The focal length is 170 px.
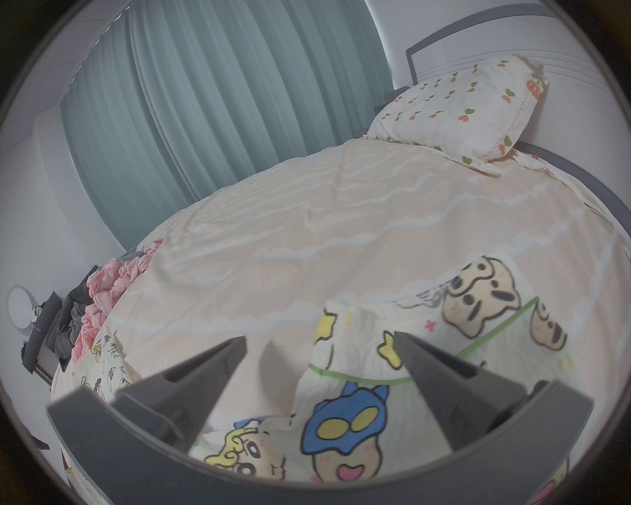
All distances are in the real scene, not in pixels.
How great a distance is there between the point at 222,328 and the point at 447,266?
18.6cm

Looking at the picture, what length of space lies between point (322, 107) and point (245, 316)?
1257 millimetres

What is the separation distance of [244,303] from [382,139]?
756mm

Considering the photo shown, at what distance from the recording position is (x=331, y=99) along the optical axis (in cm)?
88.7

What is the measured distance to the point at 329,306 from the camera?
105mm

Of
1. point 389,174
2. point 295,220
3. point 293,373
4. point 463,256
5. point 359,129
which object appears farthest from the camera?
point 359,129

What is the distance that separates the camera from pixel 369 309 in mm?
100

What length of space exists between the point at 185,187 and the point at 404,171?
1.56 metres

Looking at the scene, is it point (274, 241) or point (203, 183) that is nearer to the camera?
point (274, 241)

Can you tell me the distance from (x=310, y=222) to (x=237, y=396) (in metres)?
0.19

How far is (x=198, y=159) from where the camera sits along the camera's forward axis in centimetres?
103.0

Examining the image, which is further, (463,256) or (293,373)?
(463,256)

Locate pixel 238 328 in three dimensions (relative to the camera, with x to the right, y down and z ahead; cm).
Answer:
(-6.2, 6.1, 12.3)

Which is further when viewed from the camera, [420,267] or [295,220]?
[295,220]

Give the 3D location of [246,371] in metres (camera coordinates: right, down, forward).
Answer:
(-0.045, 0.077, 0.093)

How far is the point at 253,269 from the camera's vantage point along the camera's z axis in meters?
0.17

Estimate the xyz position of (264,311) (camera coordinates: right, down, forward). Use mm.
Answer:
(-41, 47, 129)

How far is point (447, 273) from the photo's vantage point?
0.10 meters

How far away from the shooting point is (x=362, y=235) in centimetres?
16.5

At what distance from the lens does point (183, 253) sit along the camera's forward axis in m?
0.30

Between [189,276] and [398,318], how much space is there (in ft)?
0.89

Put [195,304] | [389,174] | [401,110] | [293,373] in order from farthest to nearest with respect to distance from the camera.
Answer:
[401,110] > [389,174] > [195,304] > [293,373]

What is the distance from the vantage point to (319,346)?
3.47 inches
